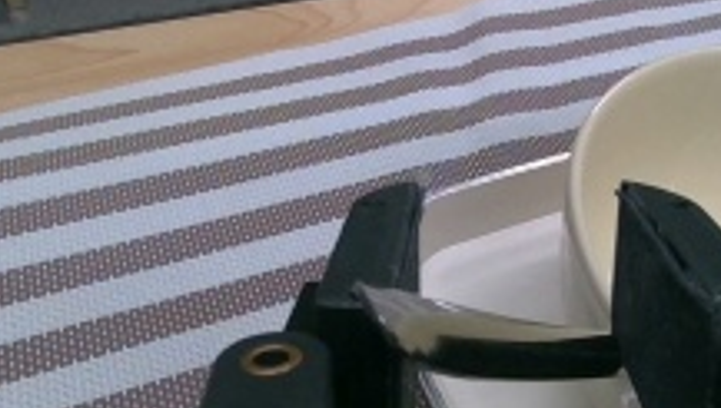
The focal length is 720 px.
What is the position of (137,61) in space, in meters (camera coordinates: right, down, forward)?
(-0.084, -0.055, 0.290)

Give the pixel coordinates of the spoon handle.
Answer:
(486,346)

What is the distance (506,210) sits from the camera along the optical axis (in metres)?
0.21

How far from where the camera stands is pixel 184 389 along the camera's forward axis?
18.3 centimetres

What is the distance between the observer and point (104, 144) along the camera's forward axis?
238 millimetres

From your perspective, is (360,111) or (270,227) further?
(360,111)

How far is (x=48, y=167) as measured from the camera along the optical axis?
23.1cm

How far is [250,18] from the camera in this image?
31.5 centimetres

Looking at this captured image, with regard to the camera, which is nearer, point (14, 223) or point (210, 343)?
point (210, 343)

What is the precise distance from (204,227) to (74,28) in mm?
1139

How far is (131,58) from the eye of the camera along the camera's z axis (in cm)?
29.2

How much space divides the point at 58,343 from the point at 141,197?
0.05 meters

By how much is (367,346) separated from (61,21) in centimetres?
130.9

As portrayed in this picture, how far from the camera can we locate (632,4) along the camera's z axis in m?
0.30

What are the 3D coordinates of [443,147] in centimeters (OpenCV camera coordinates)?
(2.8, -1.9, 23.9)

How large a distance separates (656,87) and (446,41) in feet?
0.41

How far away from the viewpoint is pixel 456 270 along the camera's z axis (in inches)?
8.13

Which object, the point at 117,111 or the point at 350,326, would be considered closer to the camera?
the point at 350,326
